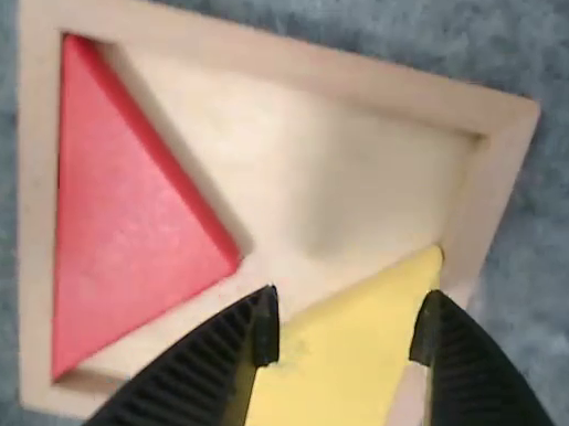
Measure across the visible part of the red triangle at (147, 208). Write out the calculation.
Actual span ≈ 4.1 cm
Edges: (58, 206), (211, 211)
Span in the image = √((211 - 58)² + (211 - 206)²) = 153 px
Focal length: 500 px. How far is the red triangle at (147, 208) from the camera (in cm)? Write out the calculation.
Distance = focal length × actual span / span in the image = 500 × 4.1 / 153 = 13.4 cm
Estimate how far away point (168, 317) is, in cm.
15.0
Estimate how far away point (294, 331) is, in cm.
14.9
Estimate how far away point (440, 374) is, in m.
0.095
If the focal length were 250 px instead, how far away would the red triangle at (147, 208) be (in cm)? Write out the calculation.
Distance = focal length × actual span / span in the image = 250 × 4.1 / 153 = 6.7 cm
